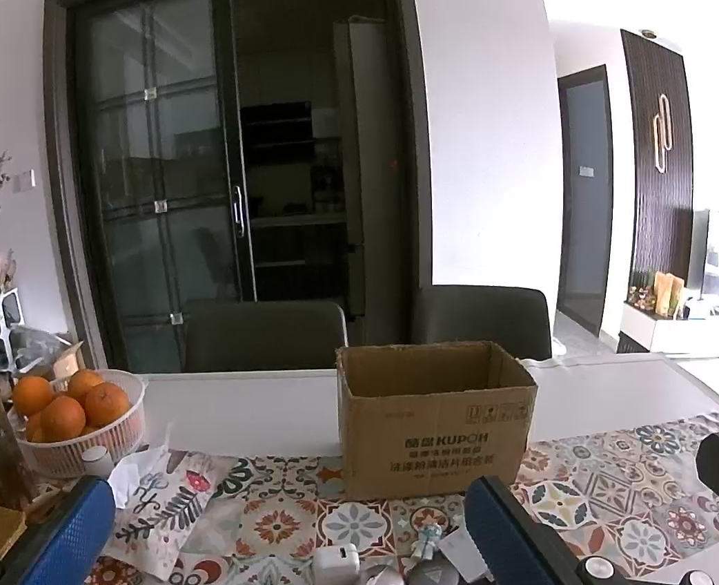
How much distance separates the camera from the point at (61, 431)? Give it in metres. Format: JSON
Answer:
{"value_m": 0.5}
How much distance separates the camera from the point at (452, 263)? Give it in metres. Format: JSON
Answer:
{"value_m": 1.7}
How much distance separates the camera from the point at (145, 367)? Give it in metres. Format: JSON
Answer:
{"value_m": 1.8}
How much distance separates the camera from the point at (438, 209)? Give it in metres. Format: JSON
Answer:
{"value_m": 1.6}
